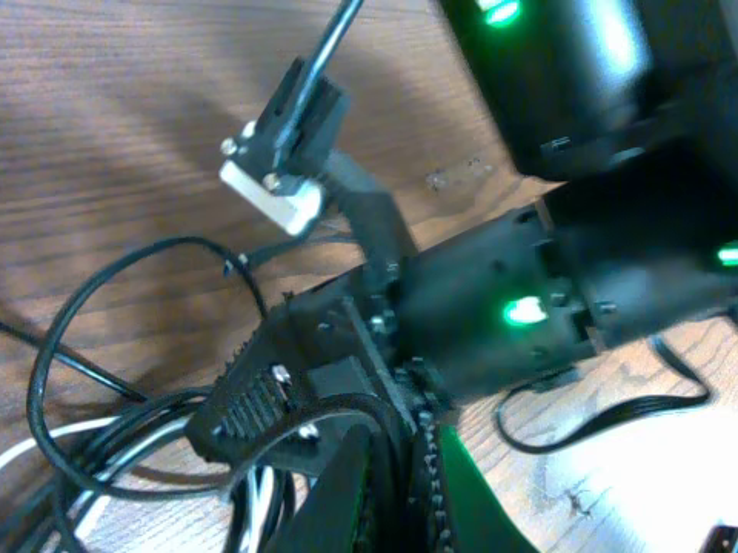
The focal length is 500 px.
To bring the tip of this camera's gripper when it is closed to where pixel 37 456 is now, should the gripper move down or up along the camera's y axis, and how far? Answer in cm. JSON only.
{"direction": "down", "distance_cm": 4.4}

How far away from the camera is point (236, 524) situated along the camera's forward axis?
24.7cm

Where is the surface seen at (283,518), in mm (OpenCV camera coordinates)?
(-44, 125, 260)

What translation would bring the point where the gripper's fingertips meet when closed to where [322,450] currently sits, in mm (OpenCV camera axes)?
(-20, 20, 60)

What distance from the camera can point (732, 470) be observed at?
1.771ft

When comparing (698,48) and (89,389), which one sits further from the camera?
(89,389)

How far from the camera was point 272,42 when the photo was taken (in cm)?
35.4

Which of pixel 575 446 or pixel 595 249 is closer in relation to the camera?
pixel 595 249

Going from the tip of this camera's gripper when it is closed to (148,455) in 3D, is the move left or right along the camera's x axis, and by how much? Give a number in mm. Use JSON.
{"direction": "left", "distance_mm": 107}

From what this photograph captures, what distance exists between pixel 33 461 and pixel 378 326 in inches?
7.03

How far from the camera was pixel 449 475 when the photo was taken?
0.233 ft

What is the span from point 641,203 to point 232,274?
0.23 metres

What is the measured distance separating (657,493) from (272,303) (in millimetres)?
410

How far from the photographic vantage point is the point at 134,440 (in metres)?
0.23

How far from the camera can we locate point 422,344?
151 mm

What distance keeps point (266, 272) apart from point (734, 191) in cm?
24.6

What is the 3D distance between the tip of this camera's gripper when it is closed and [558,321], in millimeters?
68

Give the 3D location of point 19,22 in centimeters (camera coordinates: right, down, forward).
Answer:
(-18.1, -13.2, 26.9)

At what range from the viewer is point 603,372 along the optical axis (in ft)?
1.50

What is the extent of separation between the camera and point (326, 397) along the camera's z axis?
14.5 centimetres

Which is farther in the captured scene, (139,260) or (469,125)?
(469,125)

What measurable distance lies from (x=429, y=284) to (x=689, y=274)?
0.07m

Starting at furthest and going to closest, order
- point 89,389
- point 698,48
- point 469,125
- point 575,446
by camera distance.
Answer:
1. point 469,125
2. point 575,446
3. point 89,389
4. point 698,48

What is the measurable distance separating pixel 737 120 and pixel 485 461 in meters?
0.30

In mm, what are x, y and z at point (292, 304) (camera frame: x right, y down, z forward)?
(-22, 8, 151)

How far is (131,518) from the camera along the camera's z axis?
236mm

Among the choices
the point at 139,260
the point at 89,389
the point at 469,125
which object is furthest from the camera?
the point at 469,125
